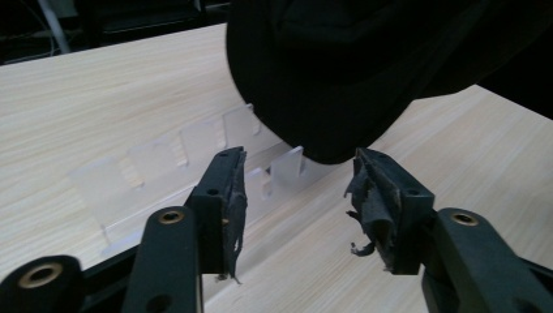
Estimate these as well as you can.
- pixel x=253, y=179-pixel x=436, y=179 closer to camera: pixel x=253, y=179
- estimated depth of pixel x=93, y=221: 228 mm
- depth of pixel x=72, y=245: 212 mm
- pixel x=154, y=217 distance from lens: 70 mm
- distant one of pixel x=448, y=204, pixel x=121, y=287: pixel x=448, y=204
